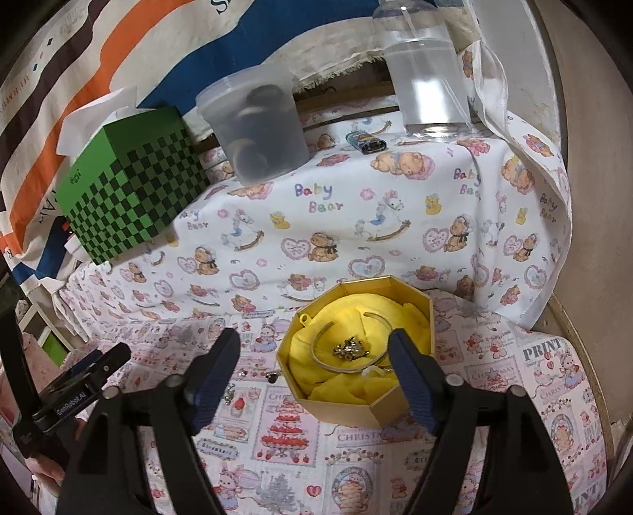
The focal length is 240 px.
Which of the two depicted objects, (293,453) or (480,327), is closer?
(293,453)

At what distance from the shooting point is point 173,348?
27.3cm

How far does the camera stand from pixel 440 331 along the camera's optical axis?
19.3 cm

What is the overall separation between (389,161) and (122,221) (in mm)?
264

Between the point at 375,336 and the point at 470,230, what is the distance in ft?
0.43

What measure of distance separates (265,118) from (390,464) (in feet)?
0.91

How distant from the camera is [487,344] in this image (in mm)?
168

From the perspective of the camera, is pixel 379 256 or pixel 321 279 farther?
pixel 321 279

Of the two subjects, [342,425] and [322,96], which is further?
[322,96]

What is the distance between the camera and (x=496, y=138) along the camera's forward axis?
13.9cm

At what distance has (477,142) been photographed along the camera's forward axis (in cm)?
14.3

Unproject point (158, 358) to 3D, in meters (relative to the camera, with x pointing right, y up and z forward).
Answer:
(-0.212, -0.123, 0.261)

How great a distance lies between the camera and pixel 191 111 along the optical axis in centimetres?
22.8

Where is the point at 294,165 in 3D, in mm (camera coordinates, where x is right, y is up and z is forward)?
(-18, 92, 205)

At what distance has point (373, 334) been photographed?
0.19 meters

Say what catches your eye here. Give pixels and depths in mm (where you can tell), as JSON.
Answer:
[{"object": "gold octagonal box", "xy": [352, 412], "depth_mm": 125}, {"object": "green checkered box", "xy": [130, 190], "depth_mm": 172}, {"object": "translucent tub", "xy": [257, 126], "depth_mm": 176}, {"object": "thin bangle", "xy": [318, 344]}, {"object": "clear spray bottle", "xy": [427, 87]}]

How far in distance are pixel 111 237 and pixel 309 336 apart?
0.25m

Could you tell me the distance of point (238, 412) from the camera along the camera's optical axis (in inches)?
7.13
